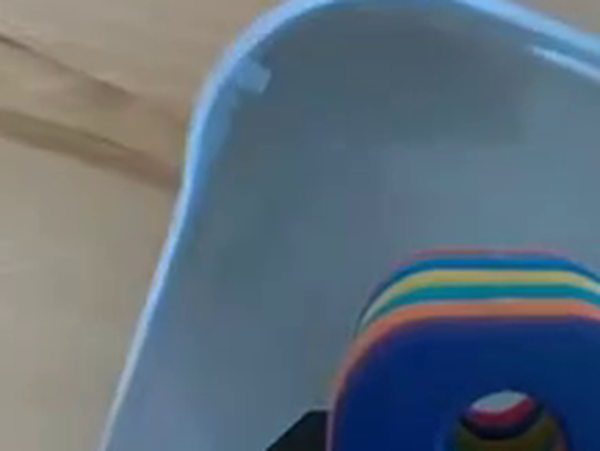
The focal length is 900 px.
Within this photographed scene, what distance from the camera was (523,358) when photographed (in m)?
0.07

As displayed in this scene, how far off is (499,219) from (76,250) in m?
0.08

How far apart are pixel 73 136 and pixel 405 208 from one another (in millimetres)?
62

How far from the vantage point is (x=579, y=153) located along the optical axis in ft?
0.54

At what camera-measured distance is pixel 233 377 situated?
0.18 metres

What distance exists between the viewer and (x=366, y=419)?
7.2cm

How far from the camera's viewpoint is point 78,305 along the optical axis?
0.584 ft

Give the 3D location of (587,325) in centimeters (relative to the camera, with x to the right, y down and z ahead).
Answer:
(2.4, 0.8, 7.1)

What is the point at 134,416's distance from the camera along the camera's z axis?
0.18 metres

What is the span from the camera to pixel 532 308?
0.238 ft

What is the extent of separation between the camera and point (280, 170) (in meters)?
0.17

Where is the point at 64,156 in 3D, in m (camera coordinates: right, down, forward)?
(-0.042, -0.012, 0.170)

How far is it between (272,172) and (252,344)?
0.04 meters

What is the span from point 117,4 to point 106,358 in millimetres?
68

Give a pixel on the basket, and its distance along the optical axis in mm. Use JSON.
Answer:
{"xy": [308, 100], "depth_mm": 166}
